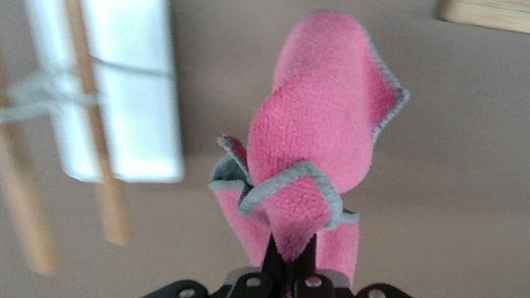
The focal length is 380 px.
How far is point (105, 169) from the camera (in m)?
0.27
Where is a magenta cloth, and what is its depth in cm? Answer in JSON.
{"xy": [327, 109], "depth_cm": 13.9}
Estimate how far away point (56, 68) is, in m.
0.33
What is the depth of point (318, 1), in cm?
33.3
